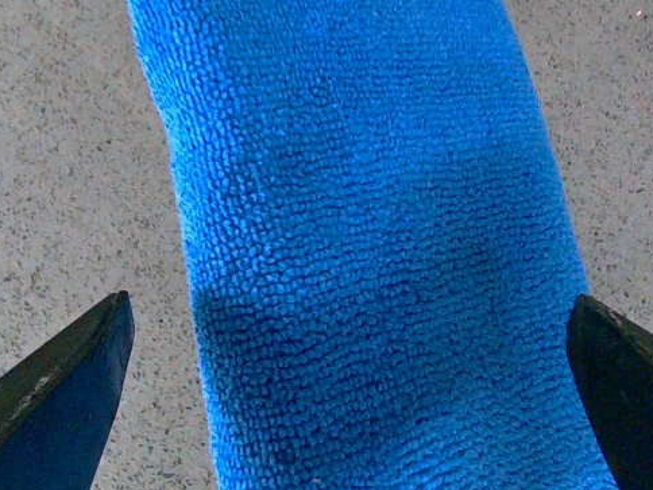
Question: The gripper should point straight at the towel at pixel x=385, y=267. How far must it move in each in-plane direction?
Answer: Adjust 10 millimetres to the right and 4 millimetres up.

Question: Along the direction of approach, how far does the towel at pixel x=385, y=267 lie ahead of the tips?
Answer: 10 millimetres ahead.

